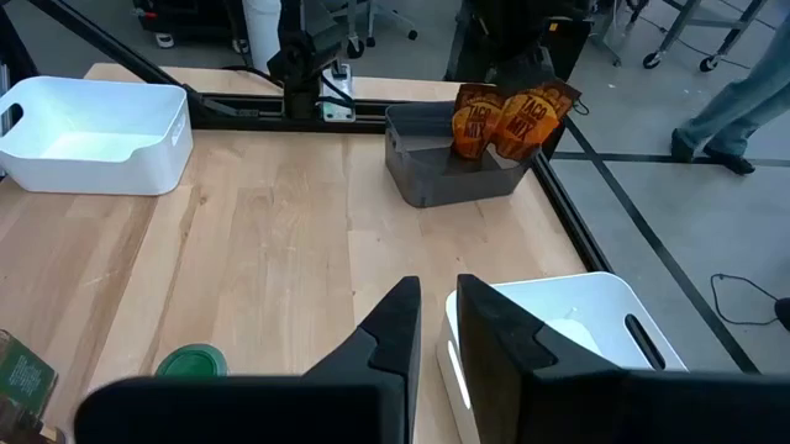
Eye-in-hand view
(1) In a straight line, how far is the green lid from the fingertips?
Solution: ~22.8cm
